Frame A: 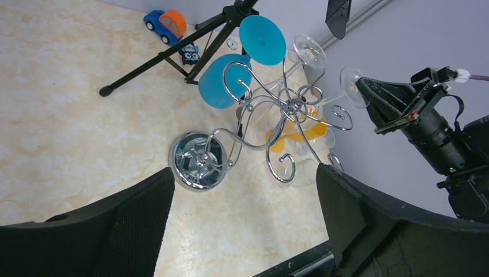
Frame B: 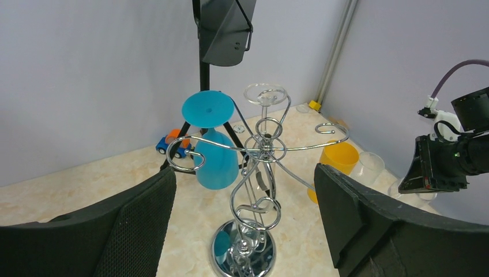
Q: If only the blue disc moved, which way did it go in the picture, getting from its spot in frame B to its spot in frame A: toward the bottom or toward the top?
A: toward the top
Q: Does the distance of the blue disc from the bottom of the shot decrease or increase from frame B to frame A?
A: increase
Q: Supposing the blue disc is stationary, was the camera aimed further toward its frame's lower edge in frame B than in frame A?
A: no
